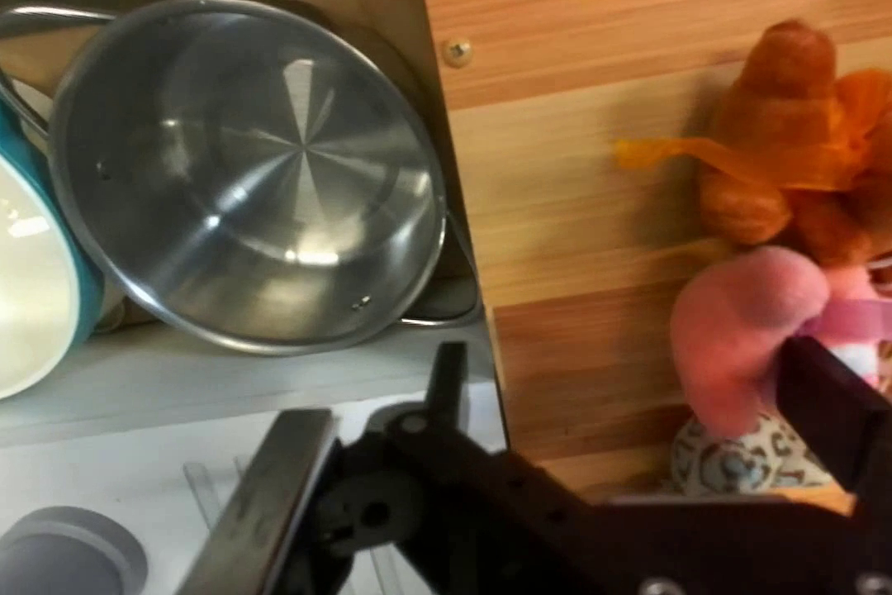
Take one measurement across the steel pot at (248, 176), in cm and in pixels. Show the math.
Physical size ≈ 13.0 cm
Edge pixels: (54, 184), (439, 167)
Apparent size = √((439 − 54)² + (184 − 167)²) = 385 px
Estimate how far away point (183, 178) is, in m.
0.230
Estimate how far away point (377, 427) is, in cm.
11.5
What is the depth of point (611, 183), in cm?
17.2
